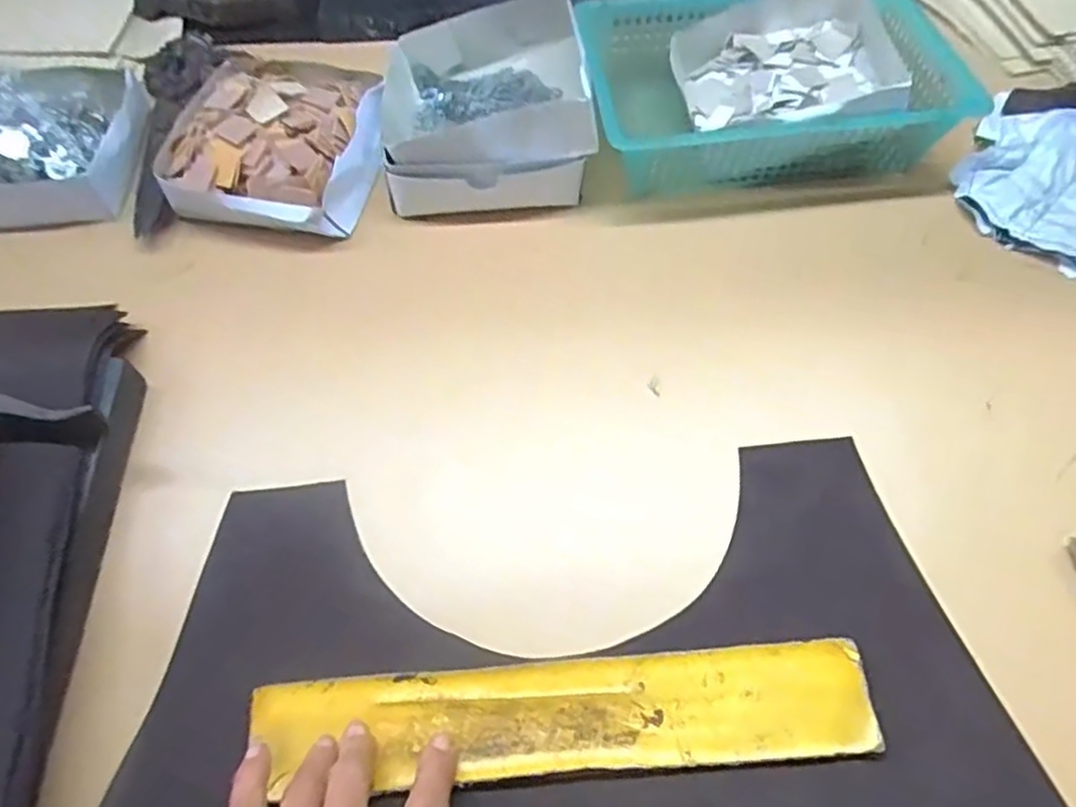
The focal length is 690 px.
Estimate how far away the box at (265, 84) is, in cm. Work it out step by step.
Edge pixels: (153, 163), (382, 163)
Actual span ≈ 16.1 cm
Apparent span = 382 - 153 = 229 px
Depth = focal length * actual span / apparent span = 690 * 16.1 / 229 = 48.5 cm
